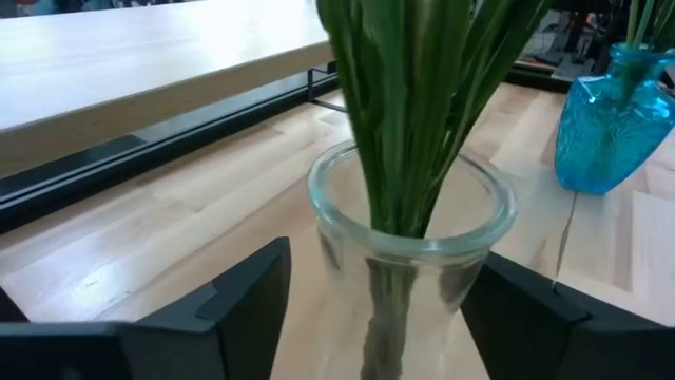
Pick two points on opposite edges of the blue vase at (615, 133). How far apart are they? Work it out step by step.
Actual span ≈ 13.7 cm
Edge pixels: (608, 191), (626, 48)
Apparent span = √((626 − 608)² + (191 − 48)²) = 144 px
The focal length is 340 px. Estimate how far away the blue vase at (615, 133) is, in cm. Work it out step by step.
Depth = focal length × actual span / apparent span = 340 × 13.7 / 144 = 32.3 cm
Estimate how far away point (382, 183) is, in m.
0.076
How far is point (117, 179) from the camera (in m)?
0.348
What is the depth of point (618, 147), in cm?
31.6
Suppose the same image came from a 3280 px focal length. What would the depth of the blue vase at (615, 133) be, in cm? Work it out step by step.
Depth = focal length × actual span / apparent span = 3280 × 13.7 / 144 = 312.1 cm
